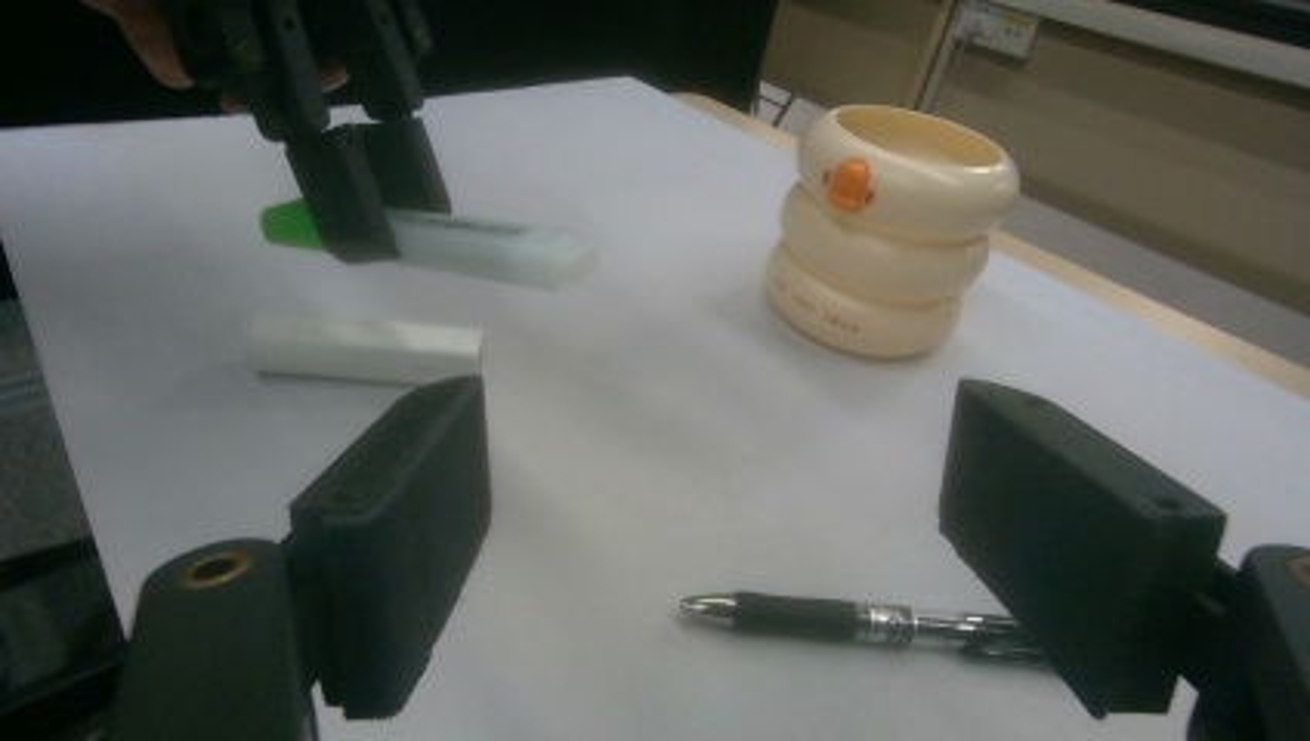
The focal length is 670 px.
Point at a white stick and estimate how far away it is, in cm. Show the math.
Location: (366, 347)
Endpoints: (247, 343), (481, 359)
Apparent size = sqrt((481 - 247)**2 + (359 - 343)**2) = 235 px
Actual size ~ 8.9 cm
Depth = focal length * actual size / apparent size = 670 * 8.9 / 235 = 25.4 cm
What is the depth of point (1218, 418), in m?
0.34
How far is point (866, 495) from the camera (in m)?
0.27
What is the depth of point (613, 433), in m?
0.27
